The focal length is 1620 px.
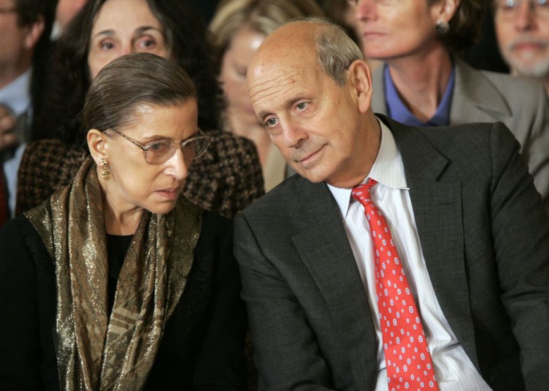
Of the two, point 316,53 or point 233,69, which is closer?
point 316,53

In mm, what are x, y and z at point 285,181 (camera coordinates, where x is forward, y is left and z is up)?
(5141, -36, 43)

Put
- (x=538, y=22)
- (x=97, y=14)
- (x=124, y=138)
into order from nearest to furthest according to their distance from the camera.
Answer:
(x=124, y=138), (x=97, y=14), (x=538, y=22)

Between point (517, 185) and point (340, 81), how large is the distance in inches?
23.6

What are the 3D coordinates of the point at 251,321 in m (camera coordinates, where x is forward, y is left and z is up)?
(4.87, 0.07, -0.38)

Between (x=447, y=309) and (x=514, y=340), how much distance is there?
0.30m

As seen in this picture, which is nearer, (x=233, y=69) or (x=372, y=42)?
(x=372, y=42)

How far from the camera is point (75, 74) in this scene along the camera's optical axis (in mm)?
6492

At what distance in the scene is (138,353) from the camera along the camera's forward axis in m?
4.68

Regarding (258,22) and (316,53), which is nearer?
(316,53)

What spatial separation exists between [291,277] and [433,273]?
41cm

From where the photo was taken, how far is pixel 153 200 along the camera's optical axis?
4727 mm

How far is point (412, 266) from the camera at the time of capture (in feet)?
15.7

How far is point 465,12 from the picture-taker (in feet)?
24.3

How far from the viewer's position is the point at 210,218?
17.1ft

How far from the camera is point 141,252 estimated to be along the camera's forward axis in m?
4.89

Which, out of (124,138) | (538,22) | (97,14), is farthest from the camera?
(538,22)

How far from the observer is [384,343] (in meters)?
4.65

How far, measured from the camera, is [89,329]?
4637 millimetres

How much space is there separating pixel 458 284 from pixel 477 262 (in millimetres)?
89

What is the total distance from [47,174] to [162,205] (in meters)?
1.59

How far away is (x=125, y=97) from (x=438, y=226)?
0.98 m

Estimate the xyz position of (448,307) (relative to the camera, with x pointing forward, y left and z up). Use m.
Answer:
(4.61, -0.50, -0.32)
